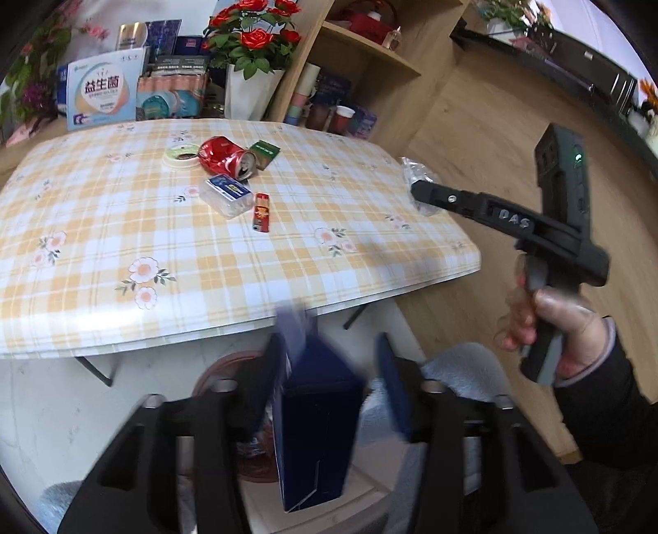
Comparing the surface at column 330, row 269 and the surface at column 469, row 92, the more distant object is the surface at column 469, row 92.
The distance from the camera to the surface at column 226, row 185 comes out to 344 mm.
As for the surface at column 369, row 135 and the surface at column 373, row 170, the farther away is the surface at column 369, row 135.
Of the surface at column 364, row 123 and the surface at column 208, row 294, nearest the camera position is the surface at column 208, row 294.
The surface at column 208, row 294 and the surface at column 369, row 135 are 934 mm apart.
